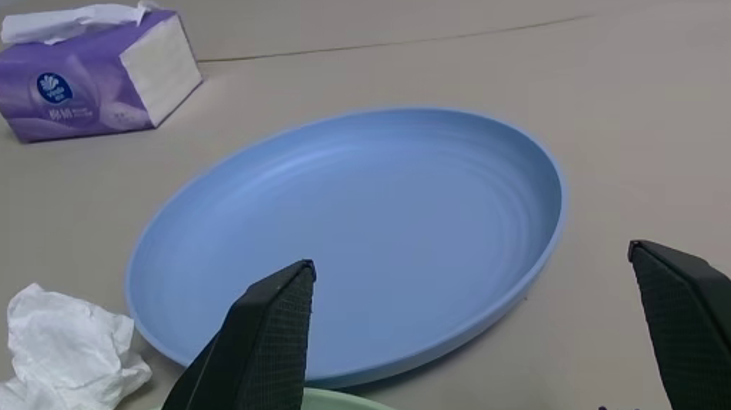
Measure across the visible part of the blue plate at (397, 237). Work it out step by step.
Real size ≈ 18.0 cm
Edge pixels: (128, 305), (564, 196)
Apparent size = √((564 − 128)² + (305 − 196)²) = 449 px
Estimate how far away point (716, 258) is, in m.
0.224
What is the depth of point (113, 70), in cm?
39.2
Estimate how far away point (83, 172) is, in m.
0.382
